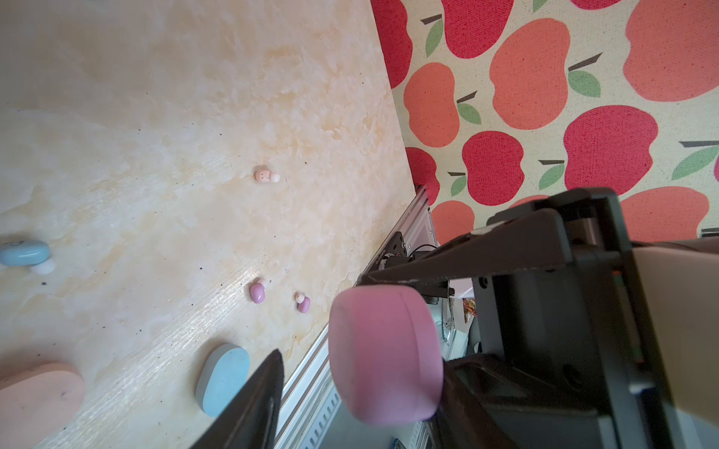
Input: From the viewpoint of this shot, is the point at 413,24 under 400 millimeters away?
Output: nope
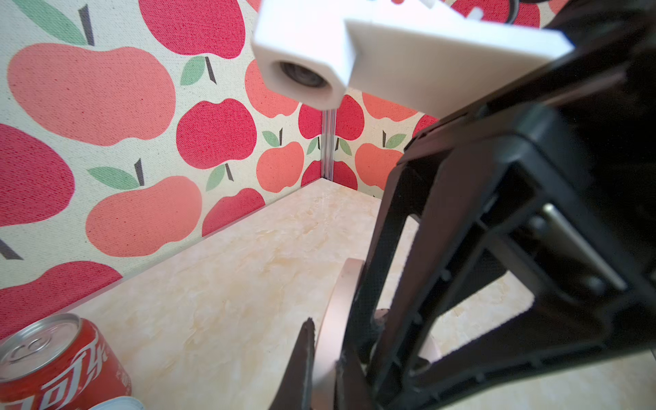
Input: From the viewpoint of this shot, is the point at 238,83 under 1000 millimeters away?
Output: yep
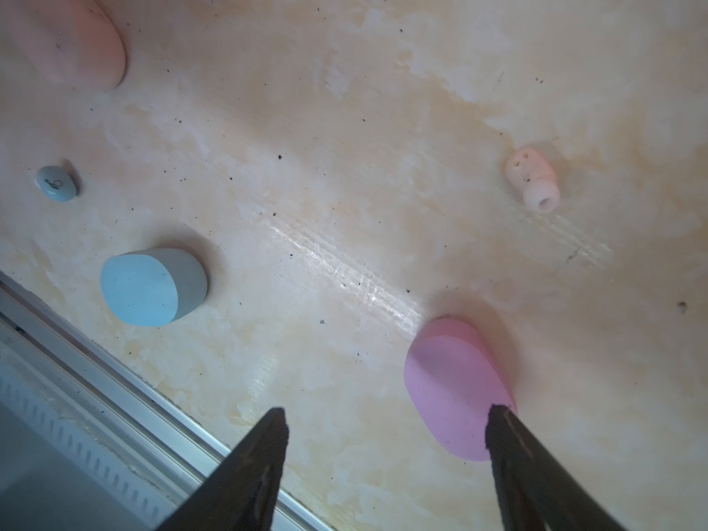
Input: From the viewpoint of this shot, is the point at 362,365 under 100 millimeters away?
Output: nope
